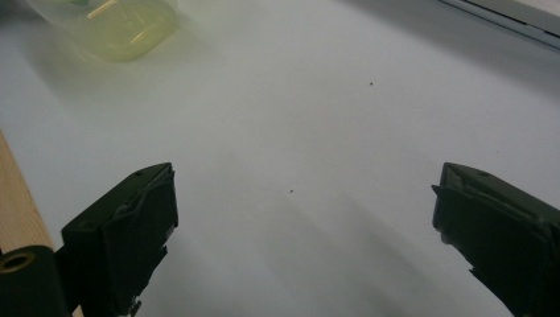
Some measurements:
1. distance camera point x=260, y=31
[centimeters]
20.2 cm
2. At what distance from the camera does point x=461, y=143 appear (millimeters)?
146 mm
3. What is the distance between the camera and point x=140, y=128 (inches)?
6.7 in
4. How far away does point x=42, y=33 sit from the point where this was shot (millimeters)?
222 mm
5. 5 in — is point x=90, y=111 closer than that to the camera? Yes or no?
no
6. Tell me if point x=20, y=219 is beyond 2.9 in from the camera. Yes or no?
yes
